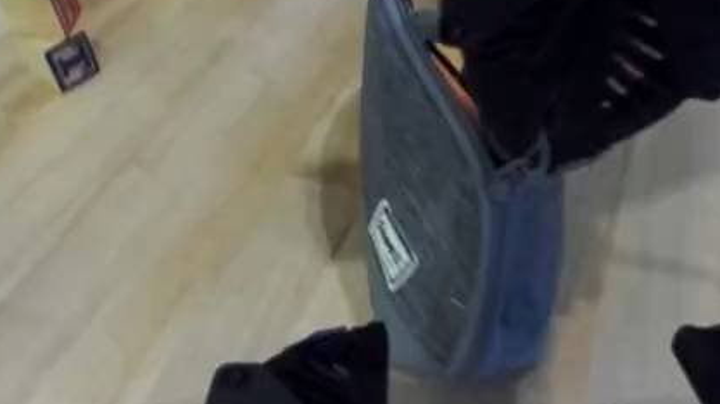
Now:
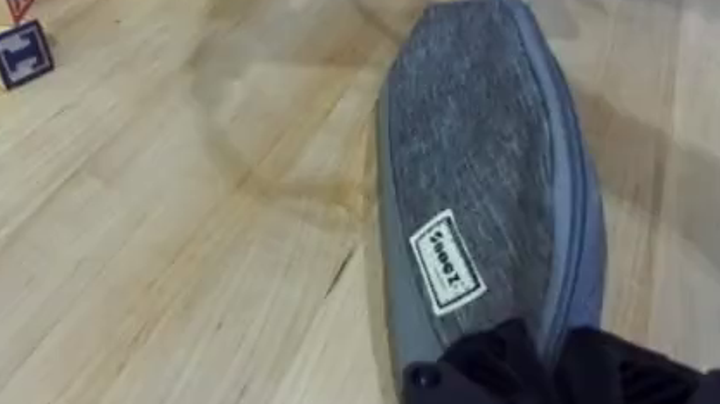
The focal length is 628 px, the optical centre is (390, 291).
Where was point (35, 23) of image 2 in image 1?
[82, 33]
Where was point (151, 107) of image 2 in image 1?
[181, 102]
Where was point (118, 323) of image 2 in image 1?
[161, 287]
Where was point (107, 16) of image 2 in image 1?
[141, 19]
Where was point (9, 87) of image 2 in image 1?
[64, 90]
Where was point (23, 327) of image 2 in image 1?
[88, 292]
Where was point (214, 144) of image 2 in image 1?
[235, 132]
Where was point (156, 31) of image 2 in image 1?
[183, 31]
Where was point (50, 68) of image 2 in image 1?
[96, 70]
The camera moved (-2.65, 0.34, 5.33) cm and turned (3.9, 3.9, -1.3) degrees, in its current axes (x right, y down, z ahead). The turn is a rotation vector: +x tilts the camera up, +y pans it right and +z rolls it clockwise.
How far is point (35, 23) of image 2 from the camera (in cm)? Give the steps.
Match in image 1: (82, 33)
Lens distortion: small
Corrected for the turn = (82, 33) rotated by (-3.9, -3.9, 1.3) degrees = (42, 66)
Shift in y = 66 - 23 = 43 px
Pixels from centre = 66 - 291 = -225 px
Depth = (focal length * move down - pixels from centre * move ahead) / shift = (628 * 0.34 - (-225) * 5.33) / 43 = (213.52 - (-1199.25)) / 43 = 1412.77 / 43 = 32.9 cm
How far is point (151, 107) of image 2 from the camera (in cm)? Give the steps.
Match in image 1: (181, 102)
Lens distortion: small
Corrected for the turn = (181, 102) rotated by (-3.9, -3.9, 1.3) degrees = (141, 138)
Shift in y = 138 - 107 = 31 px
Pixels from centre = 138 - 291 = -153 px
Depth = (focal length * move down - pixels from centre * move ahead) / shift = (628 * 0.34 - (-153) * 5.33) / 31 = (213.52 - (-815.49)) / 31 = 1029.01 / 31 = 33.2 cm
